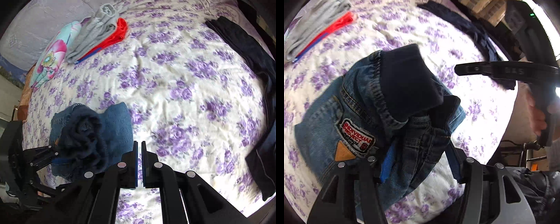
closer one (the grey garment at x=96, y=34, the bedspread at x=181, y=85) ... the bedspread
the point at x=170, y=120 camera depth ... 176 mm
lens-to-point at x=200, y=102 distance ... 166 mm
